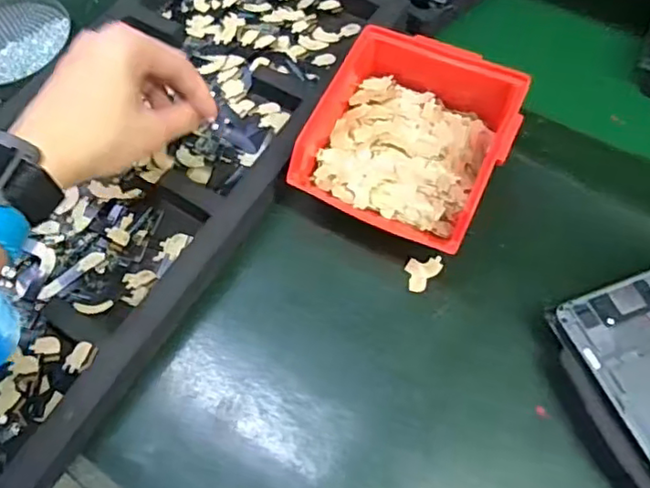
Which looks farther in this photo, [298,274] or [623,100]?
[623,100]

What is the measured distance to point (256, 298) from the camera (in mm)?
409

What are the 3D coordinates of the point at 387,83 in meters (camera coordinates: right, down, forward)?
(0.047, -0.122, 0.451)

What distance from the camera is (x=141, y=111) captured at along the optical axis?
349mm

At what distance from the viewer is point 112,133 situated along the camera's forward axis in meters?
0.323

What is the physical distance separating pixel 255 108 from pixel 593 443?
314 millimetres

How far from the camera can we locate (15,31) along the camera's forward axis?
50.3cm

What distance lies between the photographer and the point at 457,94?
0.451 metres

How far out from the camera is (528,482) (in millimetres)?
367

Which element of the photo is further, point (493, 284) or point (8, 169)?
point (493, 284)

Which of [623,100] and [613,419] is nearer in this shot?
[613,419]

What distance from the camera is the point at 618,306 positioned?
382mm

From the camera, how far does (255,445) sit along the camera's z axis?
1.205 ft

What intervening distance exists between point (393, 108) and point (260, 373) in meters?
0.212

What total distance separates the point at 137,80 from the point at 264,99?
0.138 m

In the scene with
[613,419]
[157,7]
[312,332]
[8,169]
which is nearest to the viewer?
[8,169]

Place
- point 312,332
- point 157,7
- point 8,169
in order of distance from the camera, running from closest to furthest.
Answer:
point 8,169 → point 312,332 → point 157,7

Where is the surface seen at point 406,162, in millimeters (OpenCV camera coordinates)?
(57, -59, 428)

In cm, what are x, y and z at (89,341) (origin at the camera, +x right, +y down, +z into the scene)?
(-14.4, 5.9, 35.8)

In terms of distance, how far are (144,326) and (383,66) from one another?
26.1 centimetres

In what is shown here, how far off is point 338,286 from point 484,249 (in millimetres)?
102

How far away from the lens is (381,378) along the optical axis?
0.391 metres

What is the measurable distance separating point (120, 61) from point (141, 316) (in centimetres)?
15.6
